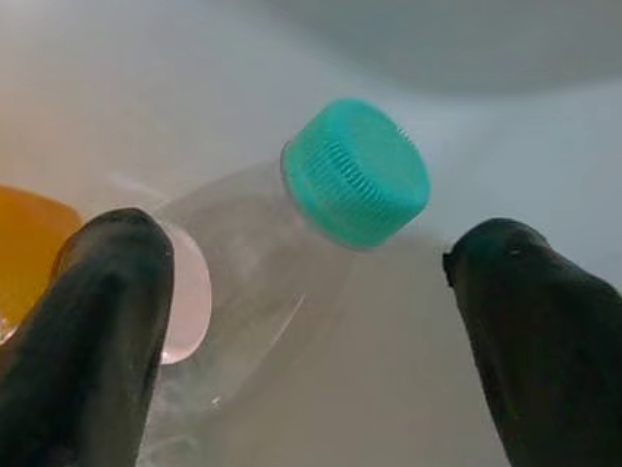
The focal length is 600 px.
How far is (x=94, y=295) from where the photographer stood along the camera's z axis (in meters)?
0.069

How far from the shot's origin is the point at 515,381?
81mm

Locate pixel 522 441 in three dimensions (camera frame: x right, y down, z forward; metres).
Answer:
(0.028, 0.027, 0.082)

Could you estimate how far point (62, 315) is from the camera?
2.56 inches

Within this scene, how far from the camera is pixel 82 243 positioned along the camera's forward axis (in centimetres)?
8.2

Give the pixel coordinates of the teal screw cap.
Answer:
(355, 171)

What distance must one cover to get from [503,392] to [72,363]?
0.187 ft

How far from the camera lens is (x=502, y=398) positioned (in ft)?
0.280

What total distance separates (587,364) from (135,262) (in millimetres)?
57

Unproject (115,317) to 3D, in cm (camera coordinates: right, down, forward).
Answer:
(-2.3, 1.0, 6.8)

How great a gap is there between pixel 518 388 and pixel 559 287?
14mm

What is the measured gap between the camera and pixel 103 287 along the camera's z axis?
7.1cm

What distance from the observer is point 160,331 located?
8.3 cm

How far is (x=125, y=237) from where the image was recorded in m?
0.085
